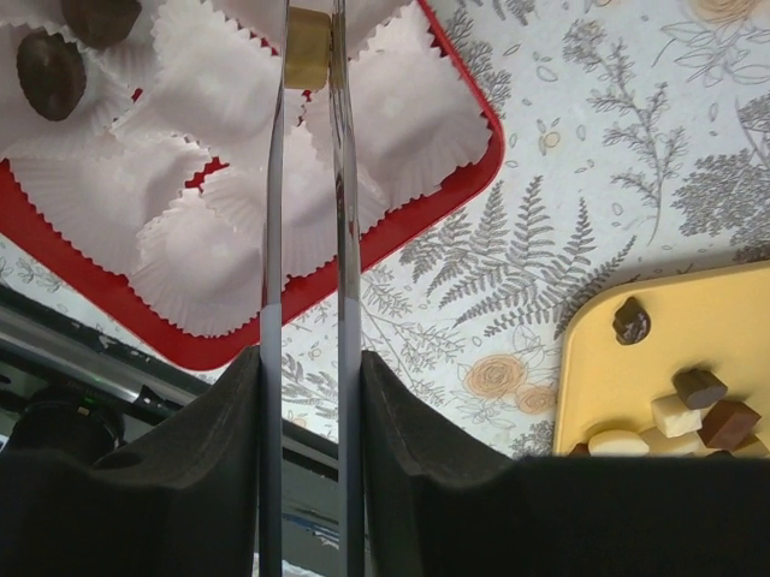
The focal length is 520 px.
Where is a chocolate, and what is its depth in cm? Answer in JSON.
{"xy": [48, 60], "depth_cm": 20.7}
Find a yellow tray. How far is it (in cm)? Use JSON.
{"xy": [739, 317], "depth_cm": 31.5}
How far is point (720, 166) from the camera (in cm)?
26.1
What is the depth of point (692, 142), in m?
0.25
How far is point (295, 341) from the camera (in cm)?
32.2
